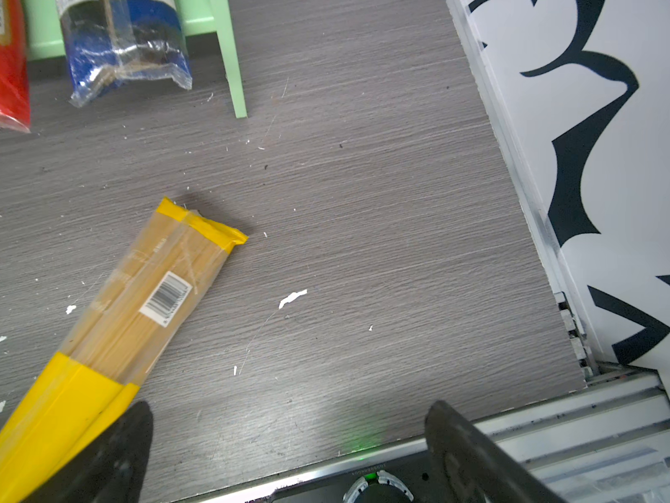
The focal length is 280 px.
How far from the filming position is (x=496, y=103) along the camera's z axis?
0.440 metres

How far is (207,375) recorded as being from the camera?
0.269 metres

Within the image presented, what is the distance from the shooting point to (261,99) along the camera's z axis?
335 mm

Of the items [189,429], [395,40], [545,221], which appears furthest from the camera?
[545,221]

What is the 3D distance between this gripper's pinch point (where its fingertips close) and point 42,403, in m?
0.196

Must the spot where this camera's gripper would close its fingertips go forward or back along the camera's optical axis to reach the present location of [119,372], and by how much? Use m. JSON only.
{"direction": "forward", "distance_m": 0.096}

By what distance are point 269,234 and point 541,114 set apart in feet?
1.213

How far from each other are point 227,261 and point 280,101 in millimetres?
195

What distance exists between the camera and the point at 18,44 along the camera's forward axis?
0.532ft

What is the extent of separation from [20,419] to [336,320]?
0.256 meters

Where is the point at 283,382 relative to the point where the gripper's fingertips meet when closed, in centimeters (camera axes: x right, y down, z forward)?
(-3.8, 7.5, 18.9)

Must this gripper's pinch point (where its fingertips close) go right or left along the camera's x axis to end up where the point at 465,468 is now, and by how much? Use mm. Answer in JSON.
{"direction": "right", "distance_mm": 50}

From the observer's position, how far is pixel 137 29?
6.45 inches

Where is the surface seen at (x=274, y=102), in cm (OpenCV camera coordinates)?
(-7.6, -16.9, 33.7)

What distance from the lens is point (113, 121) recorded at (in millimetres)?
299

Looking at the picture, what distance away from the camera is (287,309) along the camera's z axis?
29.5 cm

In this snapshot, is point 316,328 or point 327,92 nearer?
point 316,328

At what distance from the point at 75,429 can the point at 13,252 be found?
22.4 centimetres

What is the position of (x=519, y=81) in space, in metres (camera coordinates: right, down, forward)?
(0.239, -0.209, 0.416)

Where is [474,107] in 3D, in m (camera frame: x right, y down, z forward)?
(0.168, -0.167, 0.381)

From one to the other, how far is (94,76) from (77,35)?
0.021 m

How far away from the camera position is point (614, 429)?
1.085ft

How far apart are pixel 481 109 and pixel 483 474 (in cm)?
40.1

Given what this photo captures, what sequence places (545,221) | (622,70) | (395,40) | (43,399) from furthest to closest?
(545,221) > (395,40) > (622,70) > (43,399)

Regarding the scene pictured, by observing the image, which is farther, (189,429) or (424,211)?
(424,211)

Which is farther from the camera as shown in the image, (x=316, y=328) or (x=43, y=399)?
(x=316, y=328)

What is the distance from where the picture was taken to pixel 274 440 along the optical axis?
0.271m
